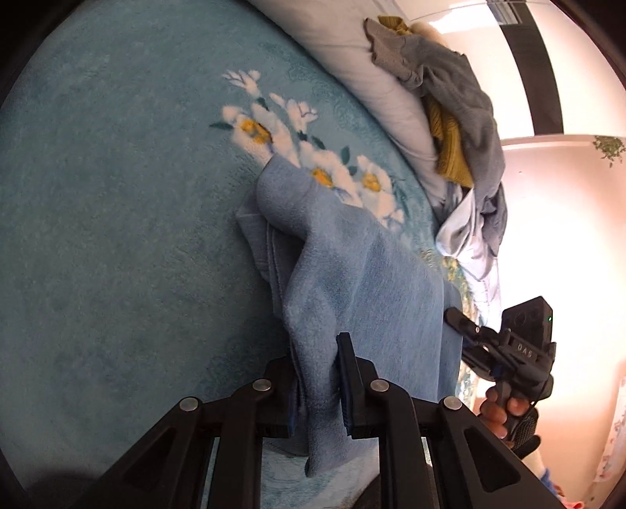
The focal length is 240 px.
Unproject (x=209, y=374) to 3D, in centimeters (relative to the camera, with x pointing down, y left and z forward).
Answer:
(5.9, 6.3, 12.3)

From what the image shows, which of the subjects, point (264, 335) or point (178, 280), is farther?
point (264, 335)

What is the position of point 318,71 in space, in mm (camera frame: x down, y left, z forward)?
(-216, -2, 188)

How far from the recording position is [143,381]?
95mm

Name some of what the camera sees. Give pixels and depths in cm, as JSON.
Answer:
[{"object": "teal flowered blanket", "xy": [117, 235], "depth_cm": 9.0}, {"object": "light blue fleece garment", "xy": [352, 274], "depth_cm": 13.5}]

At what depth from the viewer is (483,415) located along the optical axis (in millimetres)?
209

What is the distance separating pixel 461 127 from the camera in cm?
25.5

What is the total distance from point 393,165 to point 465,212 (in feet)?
0.543

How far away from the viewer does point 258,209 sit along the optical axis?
0.425 ft

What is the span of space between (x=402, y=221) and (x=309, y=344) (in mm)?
238

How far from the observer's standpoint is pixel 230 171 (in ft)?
0.446

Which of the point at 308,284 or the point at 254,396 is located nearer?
the point at 254,396

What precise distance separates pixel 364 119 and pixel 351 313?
0.767 feet

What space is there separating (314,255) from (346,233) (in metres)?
0.032

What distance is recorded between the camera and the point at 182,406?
6.3 cm

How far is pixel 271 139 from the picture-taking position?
15.7cm

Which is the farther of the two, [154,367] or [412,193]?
[412,193]

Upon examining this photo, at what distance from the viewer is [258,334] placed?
0.149m
